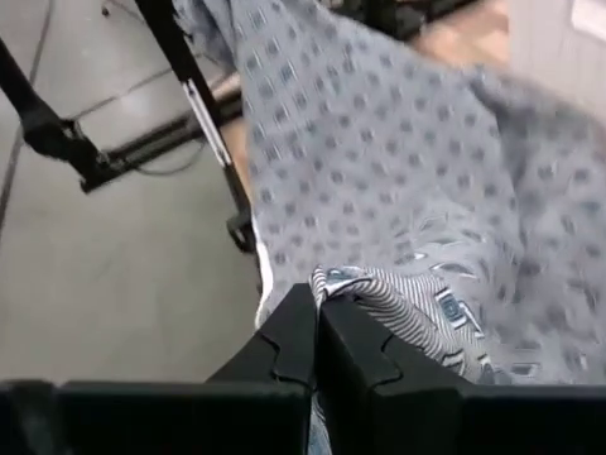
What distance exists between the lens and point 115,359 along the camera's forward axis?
155.2 centimetres

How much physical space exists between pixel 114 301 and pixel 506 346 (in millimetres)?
1723

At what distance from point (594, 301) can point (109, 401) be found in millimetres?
427

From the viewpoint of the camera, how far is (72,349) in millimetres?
1640

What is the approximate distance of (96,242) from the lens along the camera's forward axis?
2.010m

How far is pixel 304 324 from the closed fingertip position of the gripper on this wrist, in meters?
0.030

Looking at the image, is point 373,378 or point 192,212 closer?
point 373,378

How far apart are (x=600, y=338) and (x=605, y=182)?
14.7cm

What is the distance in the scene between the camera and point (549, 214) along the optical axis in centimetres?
40.5

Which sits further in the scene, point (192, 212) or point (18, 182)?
point (18, 182)

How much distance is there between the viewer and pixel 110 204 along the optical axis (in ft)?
7.106

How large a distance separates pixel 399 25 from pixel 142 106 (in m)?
2.372

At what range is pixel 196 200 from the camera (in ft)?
6.543

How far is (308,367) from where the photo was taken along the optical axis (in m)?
0.065

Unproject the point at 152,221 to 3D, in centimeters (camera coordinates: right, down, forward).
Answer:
(-75.1, -2.8, 198.8)

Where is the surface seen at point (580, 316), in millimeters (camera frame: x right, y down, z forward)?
(235, 76, 364)

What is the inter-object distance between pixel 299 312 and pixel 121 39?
13.709ft

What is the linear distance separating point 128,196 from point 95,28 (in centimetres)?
276.3

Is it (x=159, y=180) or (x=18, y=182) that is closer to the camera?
(x=159, y=180)

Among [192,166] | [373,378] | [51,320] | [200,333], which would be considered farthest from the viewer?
[192,166]

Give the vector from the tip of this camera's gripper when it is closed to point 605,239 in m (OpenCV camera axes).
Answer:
(0.266, -0.008, 0.273)

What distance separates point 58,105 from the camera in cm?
310.9

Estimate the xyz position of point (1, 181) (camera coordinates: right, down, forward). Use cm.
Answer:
(-206.9, -31.7, 265.6)

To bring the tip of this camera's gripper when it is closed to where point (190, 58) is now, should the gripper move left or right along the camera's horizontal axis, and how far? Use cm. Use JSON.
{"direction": "left", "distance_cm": 19.0}

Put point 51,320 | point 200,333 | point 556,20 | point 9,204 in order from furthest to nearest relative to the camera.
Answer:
point 9,204 > point 51,320 > point 200,333 > point 556,20

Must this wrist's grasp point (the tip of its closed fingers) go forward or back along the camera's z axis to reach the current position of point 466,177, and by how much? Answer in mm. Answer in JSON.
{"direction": "forward", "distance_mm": 326}

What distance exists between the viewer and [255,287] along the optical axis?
158.6 centimetres
